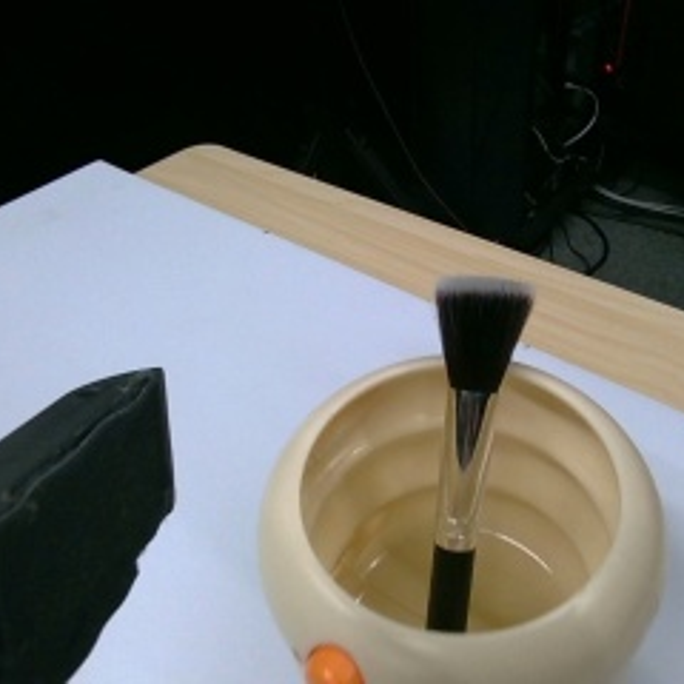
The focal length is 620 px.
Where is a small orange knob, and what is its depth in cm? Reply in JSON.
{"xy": [329, 654], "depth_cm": 12.7}
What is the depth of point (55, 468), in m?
0.061
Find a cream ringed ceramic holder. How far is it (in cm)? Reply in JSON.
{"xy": [537, 631], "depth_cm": 12.6}
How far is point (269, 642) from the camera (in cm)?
22.0
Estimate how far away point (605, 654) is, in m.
0.132
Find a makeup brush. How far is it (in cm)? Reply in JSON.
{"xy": [483, 306], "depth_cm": 15.9}
